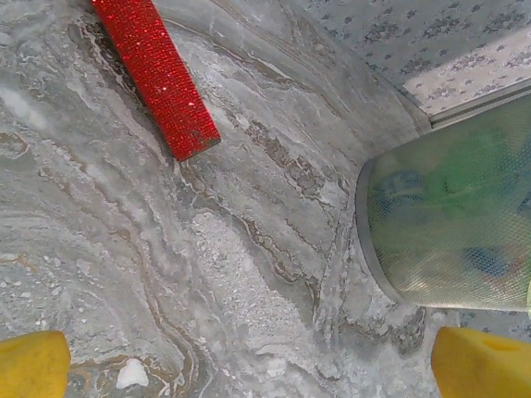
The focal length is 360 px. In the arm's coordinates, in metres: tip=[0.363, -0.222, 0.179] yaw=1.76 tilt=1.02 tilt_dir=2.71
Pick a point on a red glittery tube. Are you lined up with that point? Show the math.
Red glittery tube: pixel (129, 14)
Where the gripper would land if it went straight down: (55, 339)
Offset right in the picture: about 0.002 m
Offset up in the picture: about 0.208 m
Picture right, in the arm's axes = (cos(yaw), sin(yaw)) = (cos(1.76), sin(1.76)) = (-0.188, 0.982)
Picture up, in the arm's axes = (-sin(yaw), cos(yaw)) = (-0.982, -0.188)
Move = offset right * picture right + offset up * picture up = 0.002 * (-0.188, 0.982) + 0.208 * (-0.982, -0.188) = (-0.205, -0.037) m
Target = tip + move = (0.363, -0.222) + (-0.205, -0.037) = (0.158, -0.259) m
Length of the move = sqrt((-0.205)^2 + (-0.037)^2) = 0.208 m
Lined up (within 0.02 m)? 0.208 >= 0.02, so no
